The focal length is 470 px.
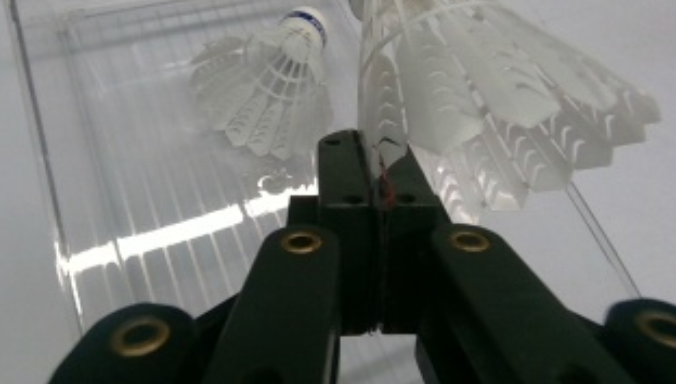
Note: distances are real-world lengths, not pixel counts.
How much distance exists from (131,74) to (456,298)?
0.731 ft

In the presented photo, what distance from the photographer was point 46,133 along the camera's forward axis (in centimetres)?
21.8

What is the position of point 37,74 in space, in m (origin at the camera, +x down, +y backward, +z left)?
(-0.058, -0.230, 0.148)

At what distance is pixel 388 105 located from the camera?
0.360ft

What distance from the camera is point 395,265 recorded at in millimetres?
87

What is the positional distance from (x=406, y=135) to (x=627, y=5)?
31.4cm

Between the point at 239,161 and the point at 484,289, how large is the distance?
178mm

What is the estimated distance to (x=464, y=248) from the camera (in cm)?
7.8

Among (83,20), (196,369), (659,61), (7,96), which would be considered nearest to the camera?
(196,369)

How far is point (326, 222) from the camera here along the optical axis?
0.087m

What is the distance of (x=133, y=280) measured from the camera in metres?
0.196

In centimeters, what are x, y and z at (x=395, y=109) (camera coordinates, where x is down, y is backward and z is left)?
(-1.9, -10.8, -1.3)

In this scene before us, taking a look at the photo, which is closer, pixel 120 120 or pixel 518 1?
pixel 120 120

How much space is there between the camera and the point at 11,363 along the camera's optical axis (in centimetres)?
17.7

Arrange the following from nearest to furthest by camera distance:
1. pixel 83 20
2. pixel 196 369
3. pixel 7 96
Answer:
pixel 196 369, pixel 7 96, pixel 83 20

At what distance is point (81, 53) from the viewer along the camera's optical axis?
9.42 inches

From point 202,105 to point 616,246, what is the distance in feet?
0.741

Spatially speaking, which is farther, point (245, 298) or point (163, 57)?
point (163, 57)

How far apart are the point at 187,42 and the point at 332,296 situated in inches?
8.85

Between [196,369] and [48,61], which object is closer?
[196,369]

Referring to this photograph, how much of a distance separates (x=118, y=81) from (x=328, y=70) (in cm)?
10.9

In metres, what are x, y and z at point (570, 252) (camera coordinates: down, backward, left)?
(0.031, -0.239, -0.119)

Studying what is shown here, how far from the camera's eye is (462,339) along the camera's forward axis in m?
0.067
